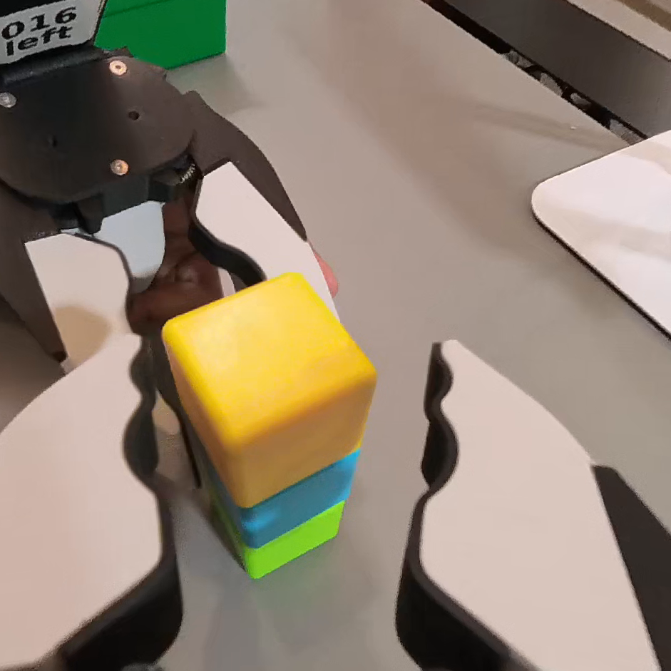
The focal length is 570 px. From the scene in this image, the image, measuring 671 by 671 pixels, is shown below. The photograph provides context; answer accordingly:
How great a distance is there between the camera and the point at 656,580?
7.4 cm

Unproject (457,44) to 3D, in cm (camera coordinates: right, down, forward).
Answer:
(9.6, -23.4, 49.6)

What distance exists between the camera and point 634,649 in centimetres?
6.6

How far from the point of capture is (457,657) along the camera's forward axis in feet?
0.227

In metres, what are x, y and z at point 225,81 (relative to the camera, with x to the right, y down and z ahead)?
(-0.086, -0.190, 0.445)

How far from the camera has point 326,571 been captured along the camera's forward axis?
22.9cm

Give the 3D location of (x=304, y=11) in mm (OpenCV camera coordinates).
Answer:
(-31, -277, 518)

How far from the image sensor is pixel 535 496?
3.40 inches

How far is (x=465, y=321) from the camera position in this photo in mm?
317

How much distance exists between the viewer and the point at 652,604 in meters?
0.071

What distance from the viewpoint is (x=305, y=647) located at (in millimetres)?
211

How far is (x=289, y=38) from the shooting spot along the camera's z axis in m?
0.487
